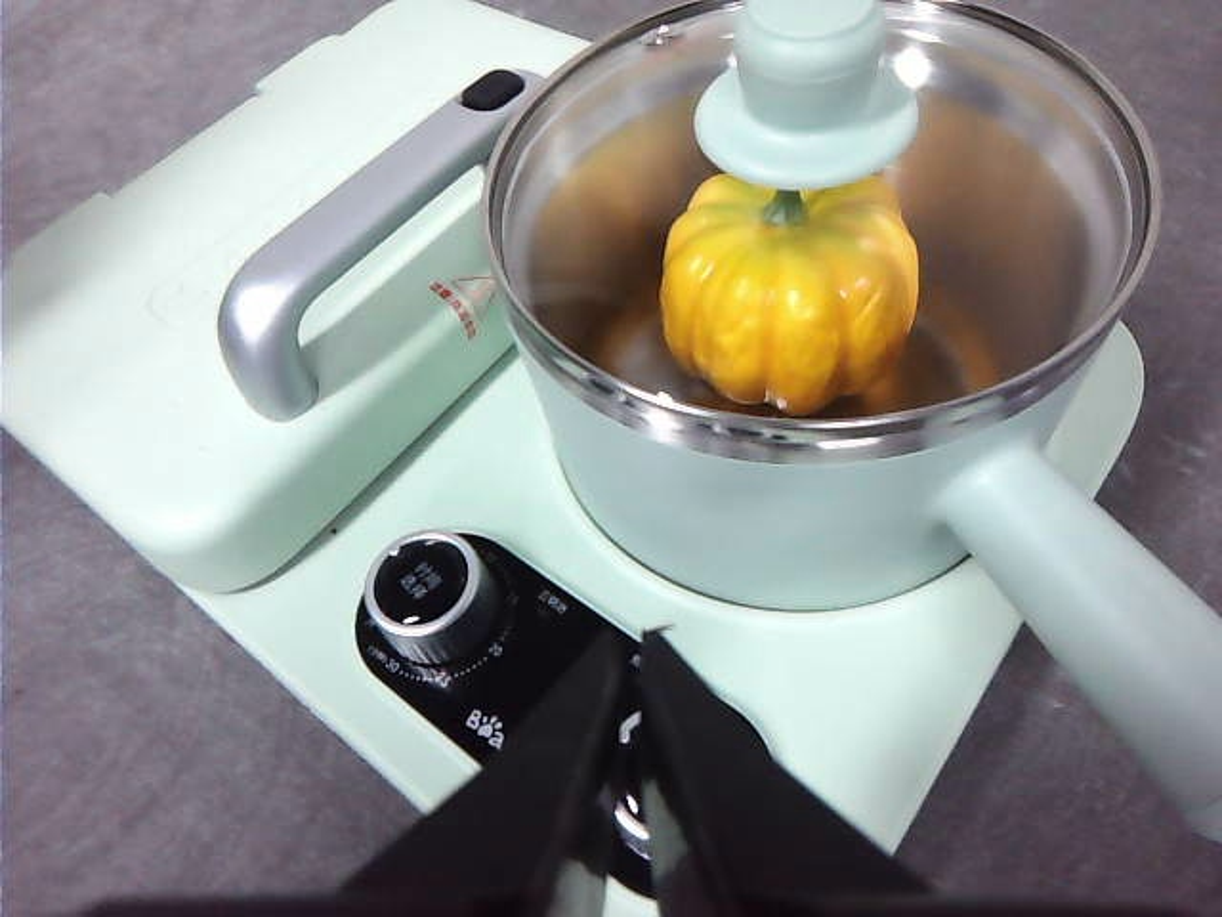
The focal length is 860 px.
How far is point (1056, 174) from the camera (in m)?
0.221
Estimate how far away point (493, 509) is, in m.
0.273
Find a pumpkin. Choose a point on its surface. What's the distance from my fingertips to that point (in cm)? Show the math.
Where the fingertips would meet: at (632, 662), depth ≈ 12.3 cm
Pumpkin: at (787, 285), depth ≈ 24.4 cm
Forward = object depth − fingertip depth = 24.4 − 12.3 = 12.1 cm
Right of the fingertips ≈ 4.5 cm
Down from the fingertips ≈ -7.8 cm
Straight-line distance = √(forward² + right² + down²) = √(12.1² + 4.5² + (-7.8)²) = 15.1 cm
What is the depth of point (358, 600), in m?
0.259
